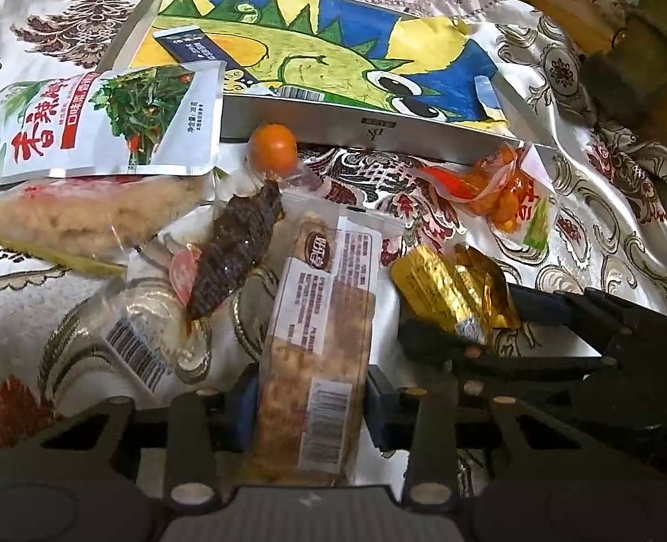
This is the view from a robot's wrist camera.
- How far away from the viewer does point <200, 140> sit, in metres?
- 0.170 metres
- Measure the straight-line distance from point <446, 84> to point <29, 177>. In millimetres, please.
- 383 millimetres
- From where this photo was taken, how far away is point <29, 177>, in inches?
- 5.8 inches
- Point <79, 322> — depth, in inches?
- 4.7 inches
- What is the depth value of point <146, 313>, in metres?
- 0.135 metres
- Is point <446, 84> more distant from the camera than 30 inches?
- no
